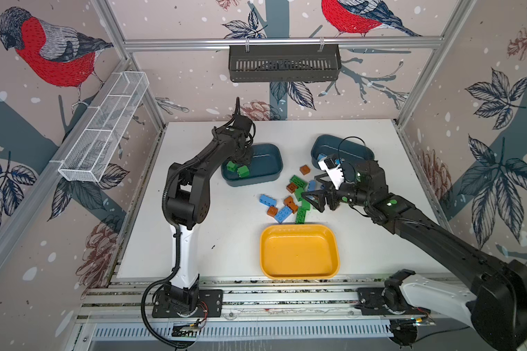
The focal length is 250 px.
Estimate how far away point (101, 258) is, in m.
0.84
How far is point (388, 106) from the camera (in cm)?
123.6
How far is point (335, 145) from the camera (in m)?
1.14
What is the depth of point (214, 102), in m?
1.21
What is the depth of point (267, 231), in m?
0.83
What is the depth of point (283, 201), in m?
0.95
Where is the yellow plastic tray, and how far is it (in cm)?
(288, 251), 84.5 cm
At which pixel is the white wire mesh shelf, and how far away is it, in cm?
(111, 116), 84.1 cm
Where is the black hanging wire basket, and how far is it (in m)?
(251, 63), 1.101 m
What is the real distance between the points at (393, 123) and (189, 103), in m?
1.02
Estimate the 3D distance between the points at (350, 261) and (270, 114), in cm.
74.3
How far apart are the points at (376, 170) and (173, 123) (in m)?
1.00
